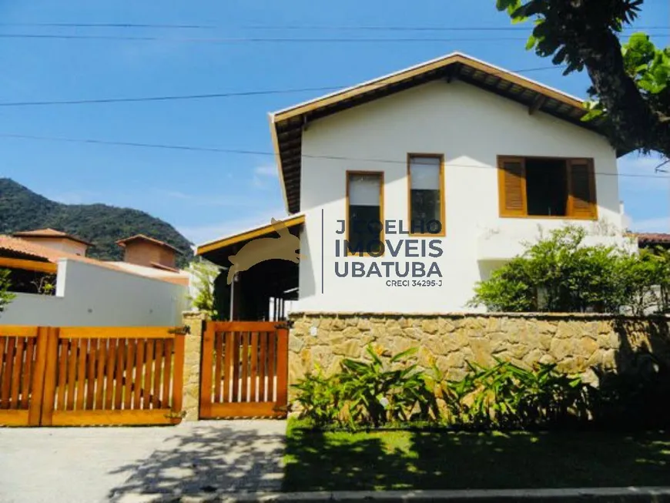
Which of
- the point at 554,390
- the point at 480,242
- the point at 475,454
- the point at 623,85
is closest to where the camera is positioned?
the point at 623,85

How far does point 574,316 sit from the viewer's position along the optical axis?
7852 mm

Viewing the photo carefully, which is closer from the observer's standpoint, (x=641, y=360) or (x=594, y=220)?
(x=641, y=360)

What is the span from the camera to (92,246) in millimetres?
33281

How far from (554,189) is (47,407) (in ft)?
39.1

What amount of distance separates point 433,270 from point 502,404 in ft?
14.6

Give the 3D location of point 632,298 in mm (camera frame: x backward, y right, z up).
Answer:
(-9281, 5773, -911)

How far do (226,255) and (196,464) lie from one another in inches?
263

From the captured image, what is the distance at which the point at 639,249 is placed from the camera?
10758 millimetres

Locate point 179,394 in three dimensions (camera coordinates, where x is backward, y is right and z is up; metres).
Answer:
(-7.46, -2.43, -2.22)

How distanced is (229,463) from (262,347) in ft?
7.39

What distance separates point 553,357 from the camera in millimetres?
7762

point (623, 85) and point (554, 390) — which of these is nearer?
point (623, 85)

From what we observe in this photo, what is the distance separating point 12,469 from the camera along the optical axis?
551cm

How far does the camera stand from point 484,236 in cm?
1105

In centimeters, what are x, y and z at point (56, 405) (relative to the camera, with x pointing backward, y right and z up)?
(-736, -428, -237)

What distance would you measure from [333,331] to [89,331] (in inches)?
149

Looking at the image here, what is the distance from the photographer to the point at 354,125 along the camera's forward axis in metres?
11.6

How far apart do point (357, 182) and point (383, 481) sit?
7.60m

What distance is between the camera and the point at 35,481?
5180 millimetres

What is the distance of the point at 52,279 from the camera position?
14164 mm

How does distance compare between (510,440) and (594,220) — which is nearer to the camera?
(510,440)

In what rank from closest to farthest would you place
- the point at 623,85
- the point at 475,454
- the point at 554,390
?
the point at 623,85 → the point at 475,454 → the point at 554,390
